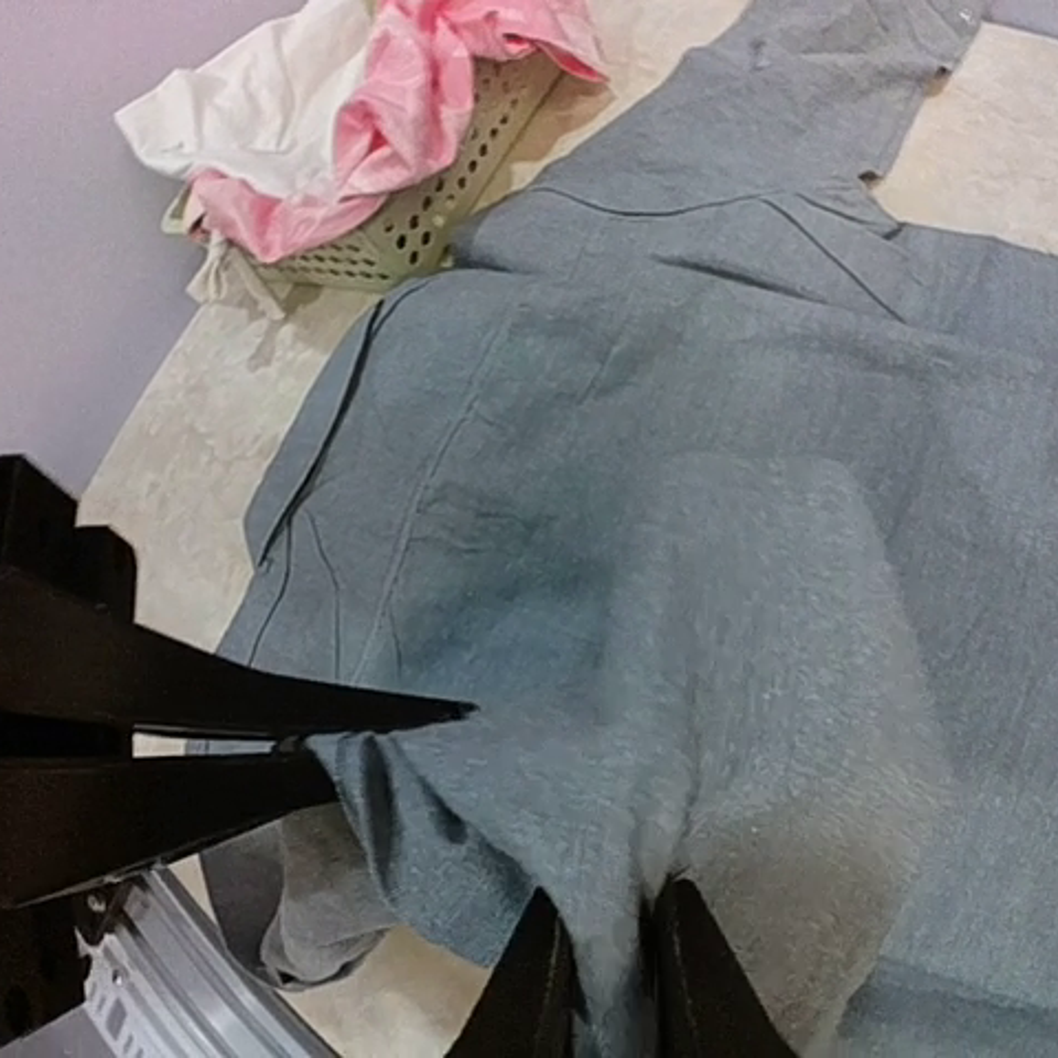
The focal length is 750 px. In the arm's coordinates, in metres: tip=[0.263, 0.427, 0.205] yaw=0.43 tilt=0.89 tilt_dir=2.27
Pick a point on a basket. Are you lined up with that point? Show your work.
Basket: at (404, 241)
Spot straight below the gripper: (614, 914)
Error right in the picture ≈ -0.168 m
Error up in the picture ≈ 0.324 m
Picture right, in the arm's axes = (cos(yaw), sin(yaw)) = (cos(0.43), sin(0.43)) = (0.909, 0.417)
Picture up, in the arm's axes = (-sin(yaw), cos(yaw)) = (-0.417, 0.909)
Move = error right × picture right + error up × picture up = -0.168 × (0.909, 0.417) + 0.324 × (-0.417, 0.909) = (-0.288, 0.224) m
New position = tip + move = (0.263, 0.427) + (-0.288, 0.224) = (-0.025, 0.651) m
Length of the move = √((-0.288)² + 0.224²) = 0.365 m
Lined up (within 0.02 m)? 0.365 ≥ 0.02, so no
